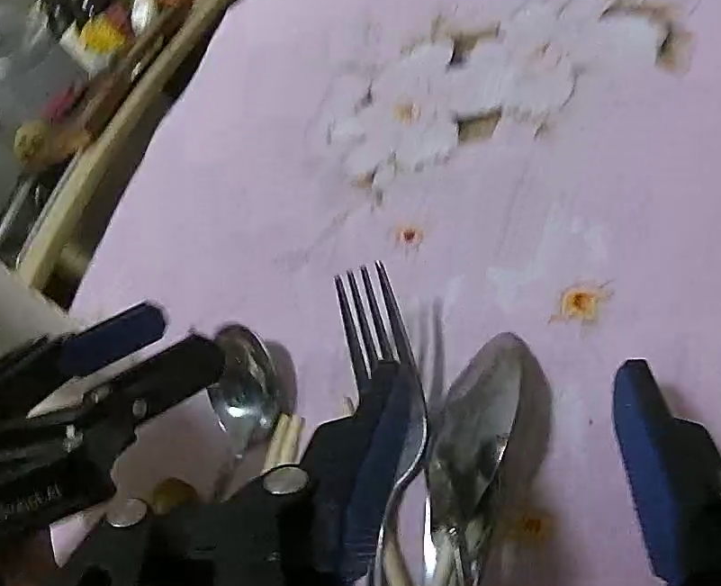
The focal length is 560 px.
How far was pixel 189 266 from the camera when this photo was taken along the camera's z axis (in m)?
0.297

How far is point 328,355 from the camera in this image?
0.644 ft

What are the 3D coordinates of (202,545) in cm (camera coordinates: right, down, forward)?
(-2.6, 3.9, 7.7)

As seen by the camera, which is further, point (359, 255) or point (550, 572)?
point (359, 255)

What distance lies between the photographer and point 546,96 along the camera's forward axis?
0.658ft

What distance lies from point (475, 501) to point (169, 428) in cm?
13.9

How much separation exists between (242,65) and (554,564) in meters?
0.420

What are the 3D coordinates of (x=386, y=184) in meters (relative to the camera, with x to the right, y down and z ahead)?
(0.011, -0.046, 0.231)

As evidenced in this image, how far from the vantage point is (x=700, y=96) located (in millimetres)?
154

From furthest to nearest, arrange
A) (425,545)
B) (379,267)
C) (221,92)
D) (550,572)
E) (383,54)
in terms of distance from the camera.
(221,92), (383,54), (379,267), (425,545), (550,572)

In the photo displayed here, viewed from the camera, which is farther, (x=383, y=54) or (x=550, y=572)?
(x=383, y=54)

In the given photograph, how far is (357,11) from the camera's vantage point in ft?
1.160

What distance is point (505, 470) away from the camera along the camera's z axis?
0.136 m

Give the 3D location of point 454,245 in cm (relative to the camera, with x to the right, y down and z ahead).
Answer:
(3.2, -1.6, 18.6)

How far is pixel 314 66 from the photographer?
344mm

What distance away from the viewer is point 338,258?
8.64 inches

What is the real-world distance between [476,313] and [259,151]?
204 mm

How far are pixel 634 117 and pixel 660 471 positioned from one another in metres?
0.136

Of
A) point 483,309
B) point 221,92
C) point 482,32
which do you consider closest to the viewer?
point 483,309

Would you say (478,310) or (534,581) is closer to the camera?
(534,581)

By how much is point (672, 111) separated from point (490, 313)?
0.095 meters

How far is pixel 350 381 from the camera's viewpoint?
184mm

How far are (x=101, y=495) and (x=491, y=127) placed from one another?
0.195 meters
